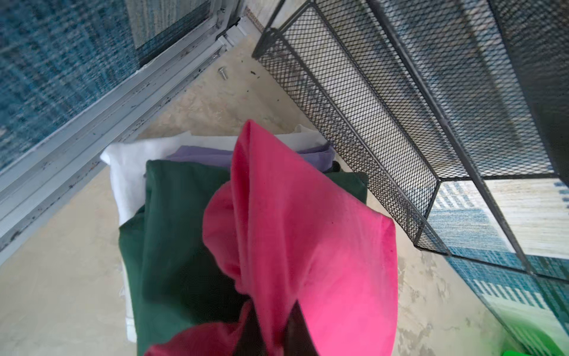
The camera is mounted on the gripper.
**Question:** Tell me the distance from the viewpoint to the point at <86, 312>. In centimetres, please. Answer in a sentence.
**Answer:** The point at <86, 312> lies at roughly 18.3 cm from the camera.

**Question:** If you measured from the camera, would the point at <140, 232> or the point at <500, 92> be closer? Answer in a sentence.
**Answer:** Checking the point at <140, 232> against the point at <500, 92>, the one with less depth is the point at <140, 232>.

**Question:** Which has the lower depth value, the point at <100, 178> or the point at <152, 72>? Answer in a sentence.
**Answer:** In this photo, of the point at <100, 178> and the point at <152, 72>, the one closer to the camera is the point at <100, 178>.

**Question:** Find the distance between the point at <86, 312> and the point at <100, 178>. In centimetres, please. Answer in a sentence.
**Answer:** Measured point to point, the point at <86, 312> and the point at <100, 178> are 11.6 cm apart.

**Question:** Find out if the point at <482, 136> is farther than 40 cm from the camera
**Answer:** nope

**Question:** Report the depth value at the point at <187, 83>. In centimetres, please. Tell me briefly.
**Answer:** The depth at the point at <187, 83> is 25.3 cm.

